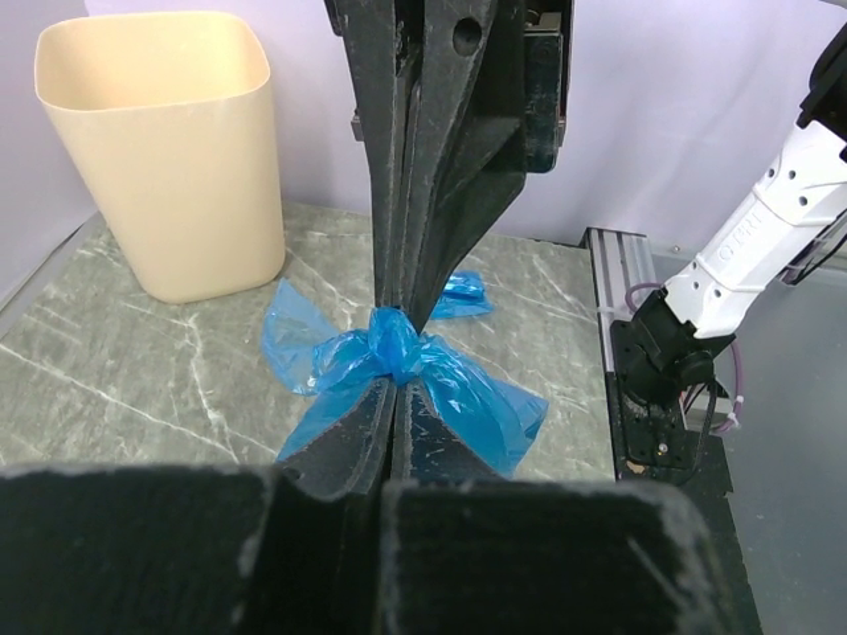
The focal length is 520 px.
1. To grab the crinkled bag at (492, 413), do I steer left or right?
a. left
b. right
b
